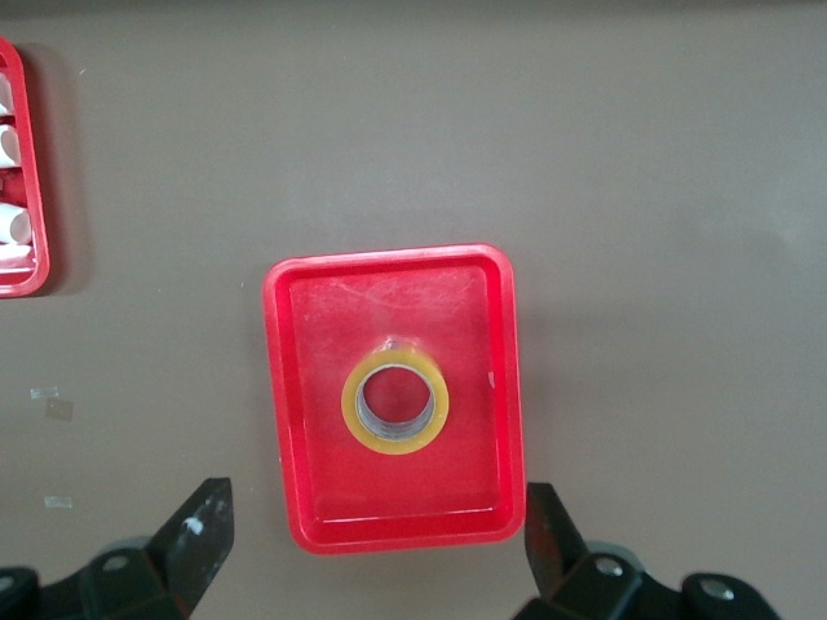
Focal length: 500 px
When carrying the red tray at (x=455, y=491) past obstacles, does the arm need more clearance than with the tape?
yes
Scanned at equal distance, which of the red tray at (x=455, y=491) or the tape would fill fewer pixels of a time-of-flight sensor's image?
the tape
